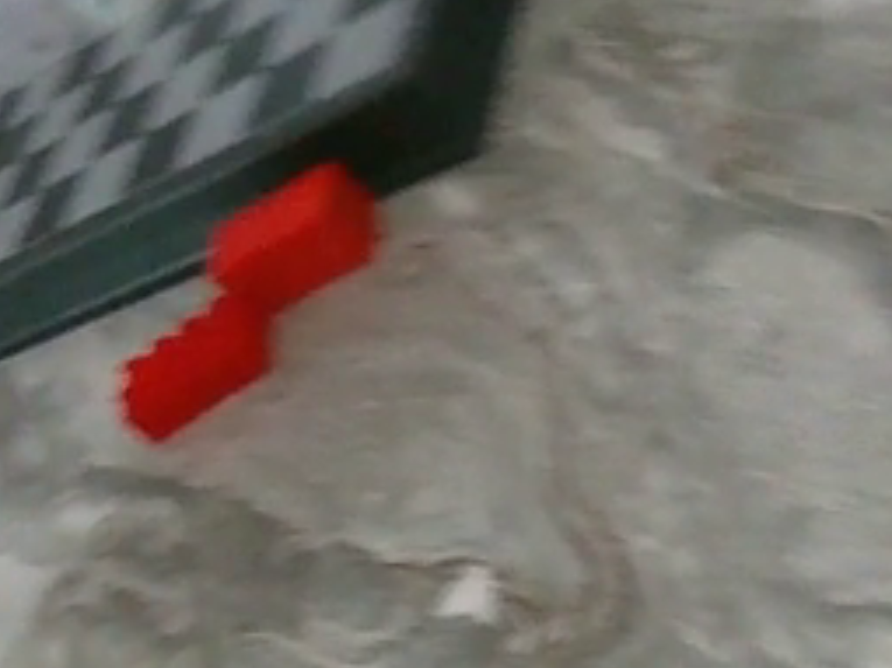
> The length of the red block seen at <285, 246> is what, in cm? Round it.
7 centimeters
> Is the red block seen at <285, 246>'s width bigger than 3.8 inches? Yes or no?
No
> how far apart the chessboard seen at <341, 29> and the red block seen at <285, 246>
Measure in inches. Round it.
4 inches
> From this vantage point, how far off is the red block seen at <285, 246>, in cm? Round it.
51 centimeters
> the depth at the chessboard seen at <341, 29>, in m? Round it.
0.54 meters
